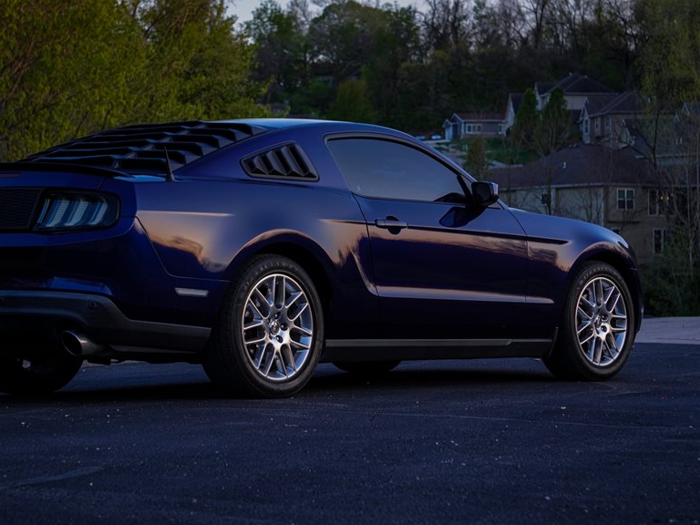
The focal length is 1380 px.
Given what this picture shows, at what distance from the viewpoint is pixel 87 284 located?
262 inches

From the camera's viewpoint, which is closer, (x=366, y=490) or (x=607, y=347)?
(x=366, y=490)

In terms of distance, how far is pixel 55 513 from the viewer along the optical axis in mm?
3994

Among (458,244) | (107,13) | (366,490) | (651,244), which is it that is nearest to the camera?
(366,490)

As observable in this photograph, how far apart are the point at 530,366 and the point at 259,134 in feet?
12.1

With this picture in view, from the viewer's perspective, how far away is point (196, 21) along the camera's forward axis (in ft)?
96.1

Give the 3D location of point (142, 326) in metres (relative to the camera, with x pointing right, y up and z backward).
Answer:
(-1.02, -0.32, -6.76)

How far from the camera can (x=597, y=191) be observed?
79633mm

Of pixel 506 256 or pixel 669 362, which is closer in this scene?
pixel 506 256

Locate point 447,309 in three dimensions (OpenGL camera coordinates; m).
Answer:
(0.58, -0.28, -8.18)

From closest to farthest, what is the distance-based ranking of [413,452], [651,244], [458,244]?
[413,452], [458,244], [651,244]

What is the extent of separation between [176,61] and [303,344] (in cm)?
2107

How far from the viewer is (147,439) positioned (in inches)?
218

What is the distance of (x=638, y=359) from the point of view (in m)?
11.2

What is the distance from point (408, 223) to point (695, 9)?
51.4m

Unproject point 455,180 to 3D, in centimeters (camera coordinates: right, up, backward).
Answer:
(66, 52, -863)

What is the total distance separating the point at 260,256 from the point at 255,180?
1.39ft

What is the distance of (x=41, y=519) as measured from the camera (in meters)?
3.91

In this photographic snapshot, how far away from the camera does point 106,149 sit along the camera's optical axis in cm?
749

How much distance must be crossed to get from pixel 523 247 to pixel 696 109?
170ft

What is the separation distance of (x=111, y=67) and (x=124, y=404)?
17.8 meters

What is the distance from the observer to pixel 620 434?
5892 millimetres
